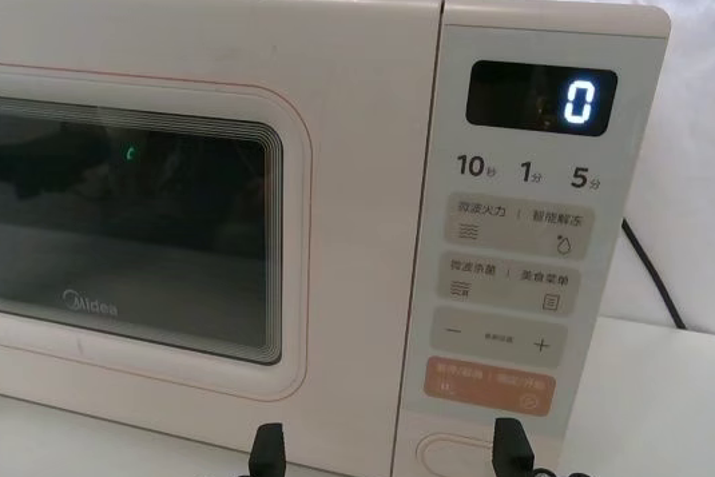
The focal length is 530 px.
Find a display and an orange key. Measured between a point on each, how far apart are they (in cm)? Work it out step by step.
Display: pixel (541, 99), depth ≈ 19.7 cm
Orange key: pixel (491, 390), depth ≈ 24.7 cm
Gap in the image plane ≈ 12.2 cm
Depth gap = 24.7 − 19.7 = 5.0 cm
Distance = √(gap in the image plane² + depth gap²) = √(12.2² + 5.0²) = 13.2 cm
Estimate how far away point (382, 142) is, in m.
0.217
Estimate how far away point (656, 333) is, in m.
0.500
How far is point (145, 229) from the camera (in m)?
0.268
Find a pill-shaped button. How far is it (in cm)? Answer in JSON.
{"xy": [465, 452], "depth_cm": 26.2}
